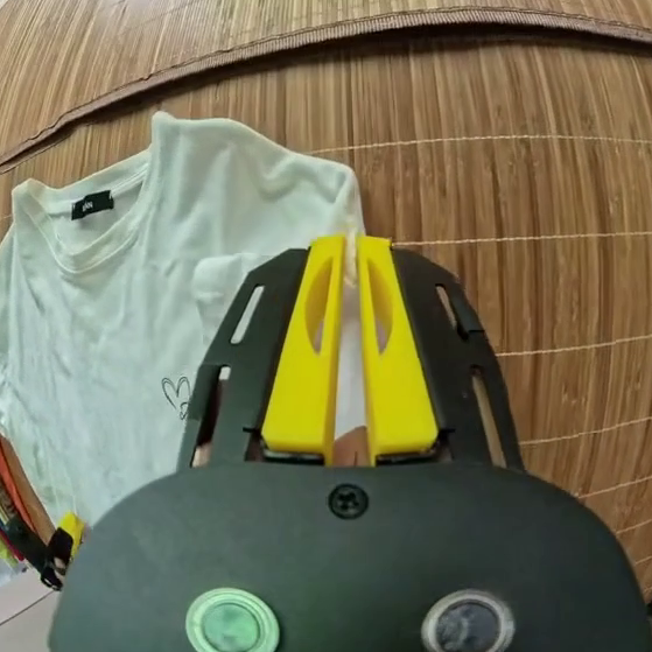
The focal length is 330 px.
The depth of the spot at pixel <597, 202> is 14.9 centimeters.
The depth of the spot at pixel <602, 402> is 17.2 centimeters.
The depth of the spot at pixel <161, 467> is 28.4 centimeters.
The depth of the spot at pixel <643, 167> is 13.2 centimeters.
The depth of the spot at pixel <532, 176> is 15.9 centimeters.
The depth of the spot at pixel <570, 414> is 17.9 centimeters.
